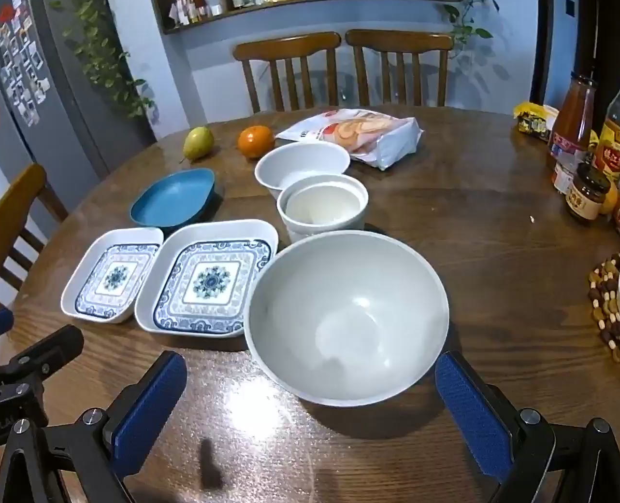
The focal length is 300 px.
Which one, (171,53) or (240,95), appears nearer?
(171,53)

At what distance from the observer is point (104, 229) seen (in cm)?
41.9

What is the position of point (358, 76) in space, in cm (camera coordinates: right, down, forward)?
(19.4, -70.9, 104.4)

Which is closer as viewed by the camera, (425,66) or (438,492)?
(438,492)

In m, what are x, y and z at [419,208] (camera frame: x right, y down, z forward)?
(0.132, -0.053, 0.340)

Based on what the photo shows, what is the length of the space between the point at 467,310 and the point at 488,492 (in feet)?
0.526

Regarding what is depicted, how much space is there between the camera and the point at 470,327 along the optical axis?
0.226 metres

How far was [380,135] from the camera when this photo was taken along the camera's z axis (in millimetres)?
362

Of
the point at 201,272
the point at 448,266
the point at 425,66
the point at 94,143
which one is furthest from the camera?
the point at 425,66

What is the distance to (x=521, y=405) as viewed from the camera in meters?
0.169

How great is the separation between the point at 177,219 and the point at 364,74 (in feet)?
3.312

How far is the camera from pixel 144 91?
1158 mm

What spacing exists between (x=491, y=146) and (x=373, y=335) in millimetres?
425

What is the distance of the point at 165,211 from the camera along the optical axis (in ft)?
1.326

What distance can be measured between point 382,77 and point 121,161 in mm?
1255

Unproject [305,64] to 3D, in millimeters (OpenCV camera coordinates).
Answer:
(-19, -766, 1048)

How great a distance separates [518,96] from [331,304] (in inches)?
63.58

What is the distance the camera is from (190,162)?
0.516m

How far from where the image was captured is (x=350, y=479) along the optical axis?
0.159 meters

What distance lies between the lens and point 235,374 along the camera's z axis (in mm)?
228

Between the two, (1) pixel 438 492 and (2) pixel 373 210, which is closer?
(1) pixel 438 492

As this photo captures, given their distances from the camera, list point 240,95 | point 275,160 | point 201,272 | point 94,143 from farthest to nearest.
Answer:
point 240,95 → point 94,143 → point 275,160 → point 201,272

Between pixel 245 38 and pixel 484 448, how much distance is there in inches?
60.50
